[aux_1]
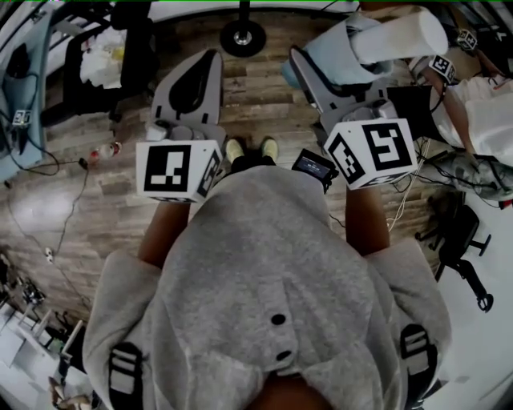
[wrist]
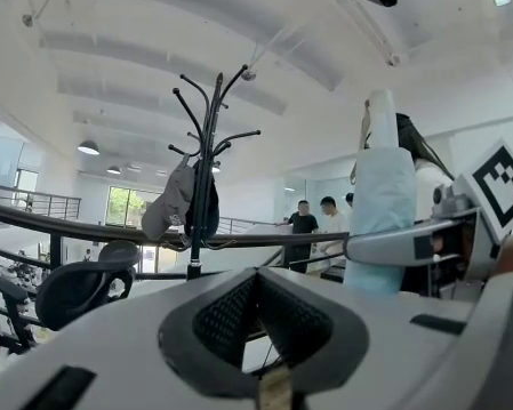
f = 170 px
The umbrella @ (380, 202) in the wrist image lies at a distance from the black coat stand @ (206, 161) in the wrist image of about 56 centimeters.
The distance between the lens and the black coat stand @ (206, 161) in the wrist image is 59 centimeters.
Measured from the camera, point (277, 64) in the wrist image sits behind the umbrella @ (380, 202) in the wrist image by 205 centimeters.
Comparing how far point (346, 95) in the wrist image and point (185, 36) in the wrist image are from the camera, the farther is point (346, 95) in the wrist image.
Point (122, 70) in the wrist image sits 229 centimeters from the camera.
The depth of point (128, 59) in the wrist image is 201 centimeters.
